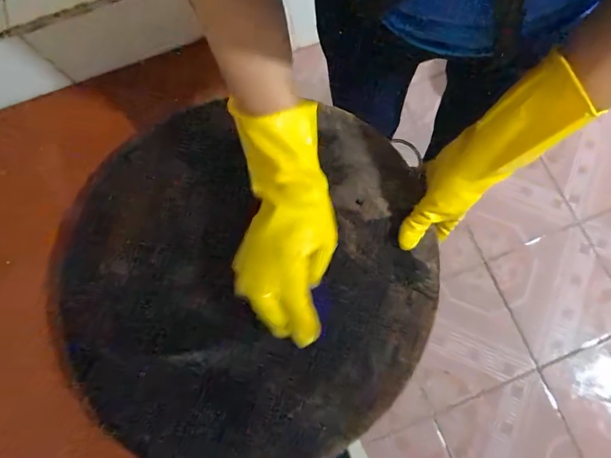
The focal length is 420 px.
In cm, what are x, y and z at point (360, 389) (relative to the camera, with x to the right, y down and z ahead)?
(5.9, 16.5, 45.1)

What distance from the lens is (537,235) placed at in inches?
45.61

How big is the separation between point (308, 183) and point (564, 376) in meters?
1.068

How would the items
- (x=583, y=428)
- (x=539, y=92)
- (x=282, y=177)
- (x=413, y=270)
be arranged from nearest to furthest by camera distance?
(x=539, y=92) → (x=282, y=177) → (x=413, y=270) → (x=583, y=428)

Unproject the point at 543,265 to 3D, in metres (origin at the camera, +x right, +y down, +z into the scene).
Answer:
(0.678, 0.103, 1.149)

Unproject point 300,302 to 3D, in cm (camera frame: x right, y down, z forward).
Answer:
(-0.3, 6.9, 41.5)

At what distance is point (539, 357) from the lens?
1.109 meters

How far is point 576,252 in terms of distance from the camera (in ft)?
3.791

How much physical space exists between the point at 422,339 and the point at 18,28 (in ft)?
1.926

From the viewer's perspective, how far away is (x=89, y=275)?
0.526 metres

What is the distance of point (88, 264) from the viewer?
526mm

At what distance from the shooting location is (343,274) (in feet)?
1.603

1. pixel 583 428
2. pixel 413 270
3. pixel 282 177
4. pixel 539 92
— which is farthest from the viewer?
pixel 583 428

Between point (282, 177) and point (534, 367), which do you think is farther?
point (534, 367)

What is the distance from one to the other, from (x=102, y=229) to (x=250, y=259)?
0.218 m

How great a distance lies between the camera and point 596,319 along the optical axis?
43.86 inches

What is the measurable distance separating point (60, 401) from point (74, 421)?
35mm

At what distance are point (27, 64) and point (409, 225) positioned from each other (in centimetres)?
69.3

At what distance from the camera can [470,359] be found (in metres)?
1.146

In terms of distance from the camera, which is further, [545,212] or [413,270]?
[545,212]

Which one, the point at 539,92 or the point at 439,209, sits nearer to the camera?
the point at 539,92

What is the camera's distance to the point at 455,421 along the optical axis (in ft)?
3.669

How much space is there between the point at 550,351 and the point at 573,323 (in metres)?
0.106
